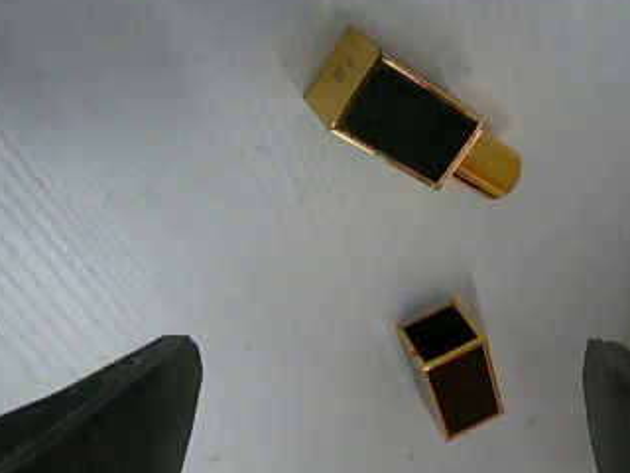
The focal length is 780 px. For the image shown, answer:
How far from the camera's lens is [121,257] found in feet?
0.70

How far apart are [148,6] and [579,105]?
0.419 feet

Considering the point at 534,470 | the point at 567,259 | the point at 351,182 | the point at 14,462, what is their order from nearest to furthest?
the point at 14,462 → the point at 351,182 → the point at 567,259 → the point at 534,470

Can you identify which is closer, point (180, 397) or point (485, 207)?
point (180, 397)

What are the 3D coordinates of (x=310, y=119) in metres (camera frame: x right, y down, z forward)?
(-0.001, -0.031, 0.208)

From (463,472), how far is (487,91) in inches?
6.25

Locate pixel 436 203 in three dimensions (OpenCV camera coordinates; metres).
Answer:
(0.037, -0.010, 0.233)

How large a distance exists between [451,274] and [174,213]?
0.09m

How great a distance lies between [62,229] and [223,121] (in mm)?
49

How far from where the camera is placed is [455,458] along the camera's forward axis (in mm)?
295

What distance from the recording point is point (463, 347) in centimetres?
23.7

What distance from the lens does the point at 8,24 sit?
17.8cm

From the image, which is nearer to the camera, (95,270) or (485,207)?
(95,270)

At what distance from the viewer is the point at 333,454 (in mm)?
273

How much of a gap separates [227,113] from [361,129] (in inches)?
1.40

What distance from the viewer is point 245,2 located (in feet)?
0.62

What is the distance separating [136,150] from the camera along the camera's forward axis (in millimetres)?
199

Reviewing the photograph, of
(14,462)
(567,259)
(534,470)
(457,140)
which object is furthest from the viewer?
(534,470)

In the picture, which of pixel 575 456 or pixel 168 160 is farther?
pixel 575 456

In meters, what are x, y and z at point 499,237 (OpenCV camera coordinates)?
(0.060, 0.000, 0.246)

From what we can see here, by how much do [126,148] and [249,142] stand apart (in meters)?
0.03

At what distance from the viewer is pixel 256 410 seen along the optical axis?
0.25 metres

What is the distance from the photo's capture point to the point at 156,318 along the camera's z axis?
225 millimetres
